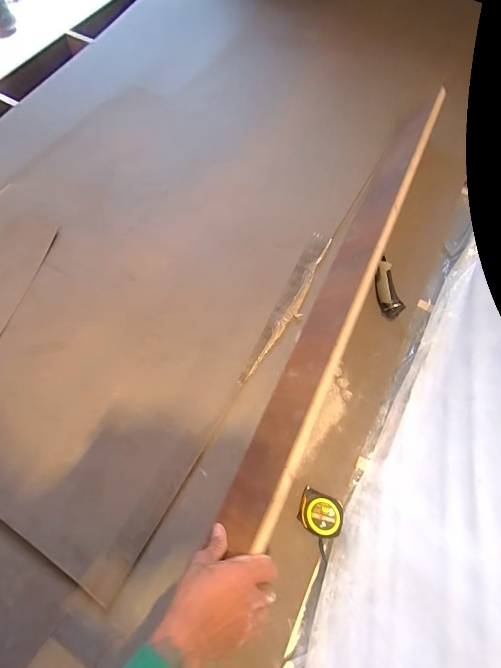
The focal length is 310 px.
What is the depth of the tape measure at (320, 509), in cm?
49.4
